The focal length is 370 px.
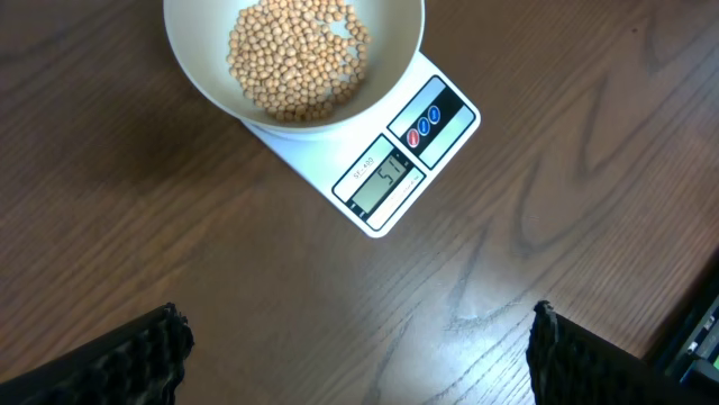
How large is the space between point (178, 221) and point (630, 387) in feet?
1.069

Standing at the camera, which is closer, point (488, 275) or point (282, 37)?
point (282, 37)

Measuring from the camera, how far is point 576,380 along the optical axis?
8.0cm

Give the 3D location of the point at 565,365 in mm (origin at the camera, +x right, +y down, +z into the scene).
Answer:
(47, 37, 83)

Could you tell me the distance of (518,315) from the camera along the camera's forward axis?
0.337m

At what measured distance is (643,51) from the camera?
14.57 inches

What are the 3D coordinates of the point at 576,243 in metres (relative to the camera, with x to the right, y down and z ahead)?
(0.206, 0.039, 0.348)

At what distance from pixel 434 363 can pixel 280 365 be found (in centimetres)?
13.6

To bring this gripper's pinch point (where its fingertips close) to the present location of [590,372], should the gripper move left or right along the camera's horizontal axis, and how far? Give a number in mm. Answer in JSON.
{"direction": "right", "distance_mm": 48}

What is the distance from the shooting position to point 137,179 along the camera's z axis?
315mm

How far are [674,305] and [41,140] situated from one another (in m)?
0.602

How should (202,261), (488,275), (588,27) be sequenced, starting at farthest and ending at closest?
(588,27) > (488,275) > (202,261)

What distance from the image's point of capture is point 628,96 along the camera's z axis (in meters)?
0.365

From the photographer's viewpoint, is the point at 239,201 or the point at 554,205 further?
the point at 554,205

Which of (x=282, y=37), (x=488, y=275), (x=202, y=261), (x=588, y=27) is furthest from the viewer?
(x=588, y=27)

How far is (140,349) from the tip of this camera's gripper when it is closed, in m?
0.050

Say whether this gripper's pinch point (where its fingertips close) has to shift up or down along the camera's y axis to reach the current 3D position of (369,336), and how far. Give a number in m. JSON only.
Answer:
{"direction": "down", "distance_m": 0.084}

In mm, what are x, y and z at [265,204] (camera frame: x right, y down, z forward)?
(-85, 1, 323)

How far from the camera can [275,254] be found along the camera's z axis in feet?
1.052

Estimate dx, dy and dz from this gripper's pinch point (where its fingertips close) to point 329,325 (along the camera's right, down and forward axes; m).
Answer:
(-0.027, 0.074, 0.225)

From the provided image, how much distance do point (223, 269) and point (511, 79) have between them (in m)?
0.323

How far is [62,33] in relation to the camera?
1.044ft

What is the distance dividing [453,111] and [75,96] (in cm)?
33.2

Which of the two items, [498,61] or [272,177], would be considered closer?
[272,177]

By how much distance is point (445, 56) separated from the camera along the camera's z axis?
0.349 m

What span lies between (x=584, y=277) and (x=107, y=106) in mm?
464

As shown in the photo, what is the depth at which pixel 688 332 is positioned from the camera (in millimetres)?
341
